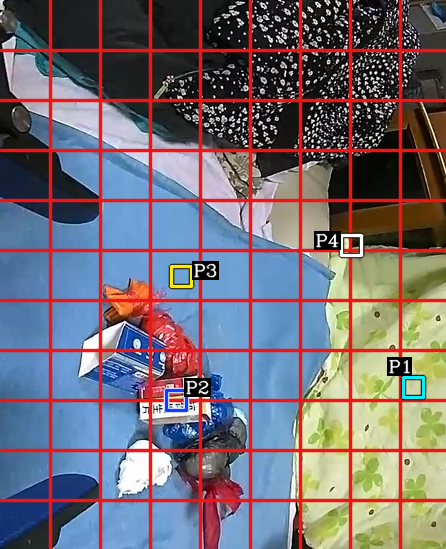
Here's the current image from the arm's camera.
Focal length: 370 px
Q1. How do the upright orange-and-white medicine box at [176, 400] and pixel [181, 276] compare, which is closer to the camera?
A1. the upright orange-and-white medicine box at [176, 400]

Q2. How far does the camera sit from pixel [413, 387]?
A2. about 942 millimeters

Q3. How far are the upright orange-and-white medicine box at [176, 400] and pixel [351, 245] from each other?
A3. about 934 millimeters

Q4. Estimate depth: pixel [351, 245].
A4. about 1178 millimeters

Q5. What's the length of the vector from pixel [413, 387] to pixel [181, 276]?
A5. about 799 millimeters

